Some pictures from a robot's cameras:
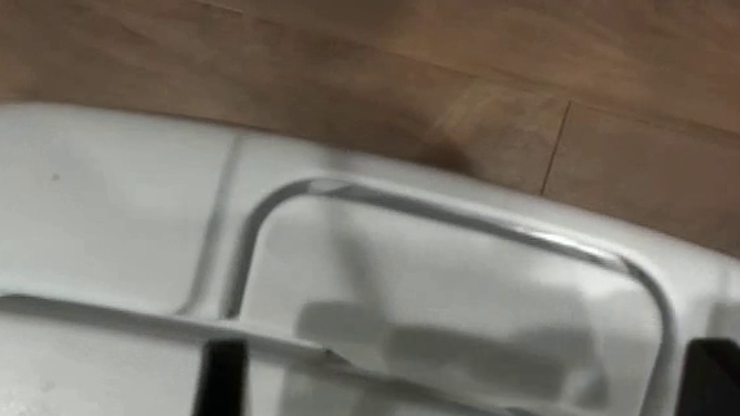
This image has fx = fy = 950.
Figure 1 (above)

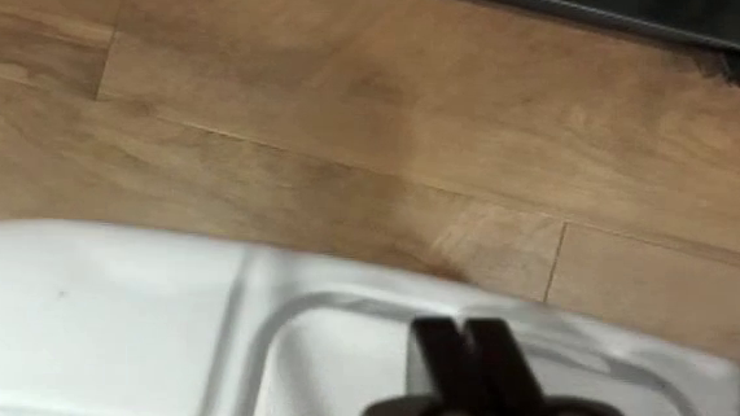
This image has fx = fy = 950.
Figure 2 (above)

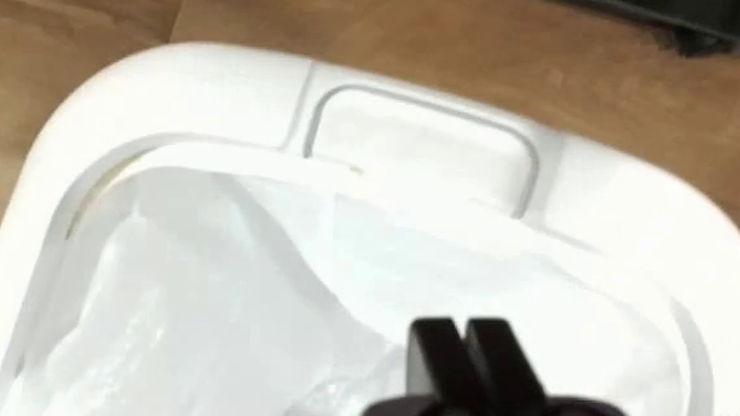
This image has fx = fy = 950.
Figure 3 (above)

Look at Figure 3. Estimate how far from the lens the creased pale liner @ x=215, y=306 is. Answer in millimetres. Maybe 368 millimeters.
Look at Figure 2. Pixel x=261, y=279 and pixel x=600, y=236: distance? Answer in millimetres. 618 millimeters or so.
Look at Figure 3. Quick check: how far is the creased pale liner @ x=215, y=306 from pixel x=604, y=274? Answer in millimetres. It's about 148 millimeters.
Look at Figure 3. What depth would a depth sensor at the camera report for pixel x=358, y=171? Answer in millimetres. That's 368 millimeters.
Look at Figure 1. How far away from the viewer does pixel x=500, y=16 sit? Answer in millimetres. Its depth is about 776 millimeters.
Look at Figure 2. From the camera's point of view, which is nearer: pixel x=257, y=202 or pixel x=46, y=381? That would be pixel x=46, y=381.
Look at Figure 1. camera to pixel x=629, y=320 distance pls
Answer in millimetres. Around 191 millimeters.
